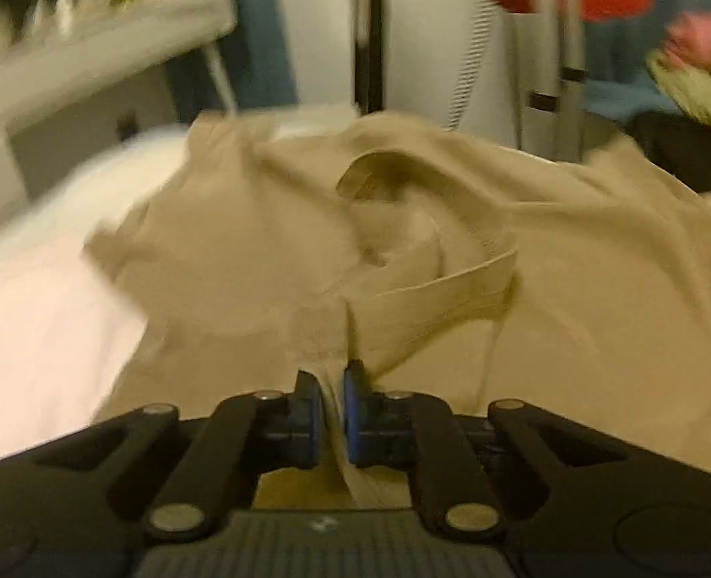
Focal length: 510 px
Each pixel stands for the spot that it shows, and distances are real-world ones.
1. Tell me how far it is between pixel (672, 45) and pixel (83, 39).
133.1 centimetres
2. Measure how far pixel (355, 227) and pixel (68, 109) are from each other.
148.4 centimetres
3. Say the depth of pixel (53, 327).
24.9 centimetres
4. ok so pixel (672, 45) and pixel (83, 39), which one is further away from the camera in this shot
pixel (83, 39)
